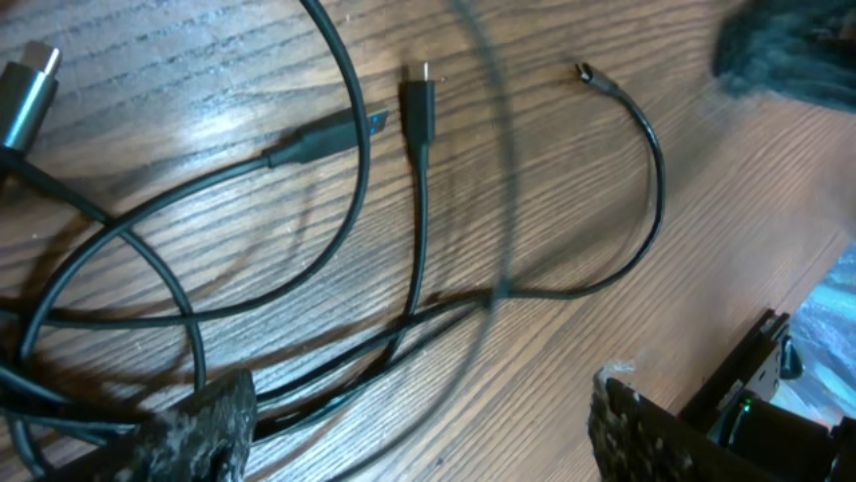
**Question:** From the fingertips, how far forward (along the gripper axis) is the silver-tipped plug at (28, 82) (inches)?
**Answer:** 1.8 in

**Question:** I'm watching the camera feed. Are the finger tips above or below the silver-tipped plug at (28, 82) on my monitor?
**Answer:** below

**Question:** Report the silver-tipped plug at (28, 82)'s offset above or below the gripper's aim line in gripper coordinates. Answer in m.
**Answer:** 0.060 m up

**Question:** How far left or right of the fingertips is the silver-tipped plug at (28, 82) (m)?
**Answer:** 0.102 m left

